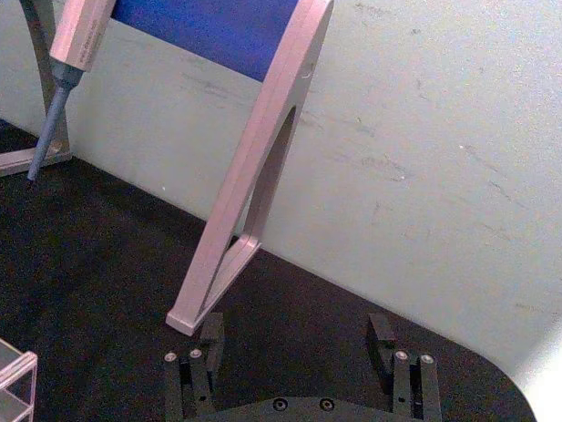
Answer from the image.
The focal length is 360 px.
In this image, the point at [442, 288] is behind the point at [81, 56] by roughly 5.8 inches.
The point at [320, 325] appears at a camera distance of 14.5 inches.
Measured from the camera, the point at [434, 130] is 14.2 inches away.
